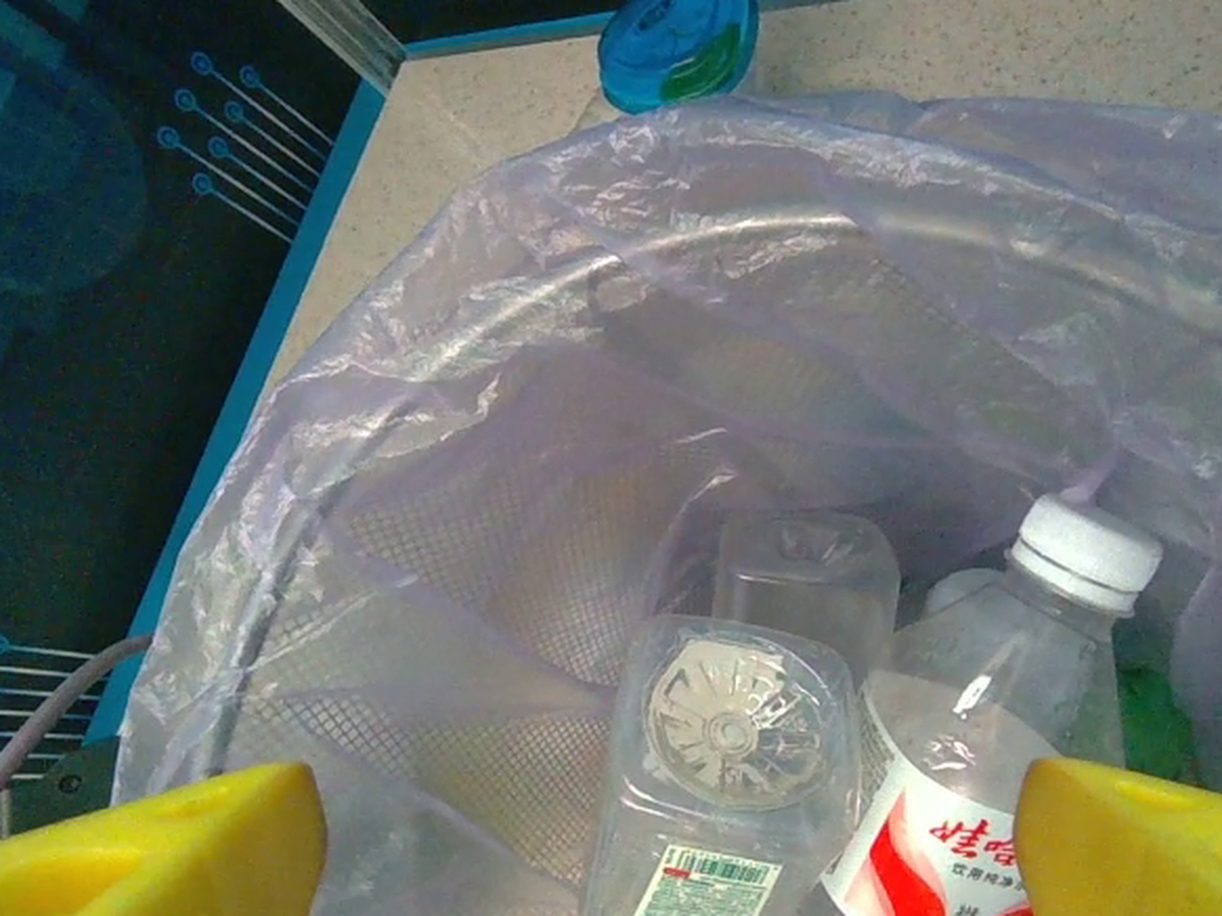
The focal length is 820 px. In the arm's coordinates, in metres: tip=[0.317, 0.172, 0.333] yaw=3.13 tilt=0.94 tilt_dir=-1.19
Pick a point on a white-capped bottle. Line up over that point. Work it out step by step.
White-capped bottle: at (988, 795)
Where the gripper would land: (922, 812)
Offset right in the picture ~ 0.016 m
Offset up in the picture ~ 0.003 m
Picture right, in the arm's axes = (cos(yaw), sin(yaw)) = (cos(3.13), sin(3.13)) = (-1.000, 0.012)
Picture up, in the arm's axes = (-sin(yaw), cos(yaw)) = (-0.012, -1.000)
Move = offset right * picture right + offset up * picture up = 0.016 * (-1.000, 0.012) + 0.003 * (-0.012, -1.000) = (-0.016, -0.003) m
New position = tip + move = (0.317, 0.172) + (-0.016, -0.003) = (0.301, 0.169) m
Length of the move = sqrt((-0.016)**2 + (-0.003)**2) = 0.016 m
Lined up before the move (within 0.02 m)? 0.016 < 0.02, so yes
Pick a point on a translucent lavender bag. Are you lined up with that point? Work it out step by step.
Translucent lavender bag: at (401, 407)
Where the gripper would land: (922, 812)
Offset right in the picture ~ -0.092 m
Offset up in the picture ~ 0.093 m
Picture right, in the arm's axes = (cos(yaw), sin(yaw)) = (cos(3.13), sin(3.13)) = (-1.000, 0.012)
Picture up, in the arm's axes = (-sin(yaw), cos(yaw)) = (-0.012, -1.000)
Move = offset right * picture right + offset up * picture up = -0.092 * (-1.000, 0.012) + 0.093 * (-0.012, -1.000) = (0.091, -0.094) m
New position = tip + move = (0.317, 0.172) + (0.091, -0.094) = (0.408, 0.078) m
Length of the move = sqrt(0.091**2 + (-0.094)**2) = 0.131 m
Lined up (within 0.02 m)? 0.131 >= 0.02, so no
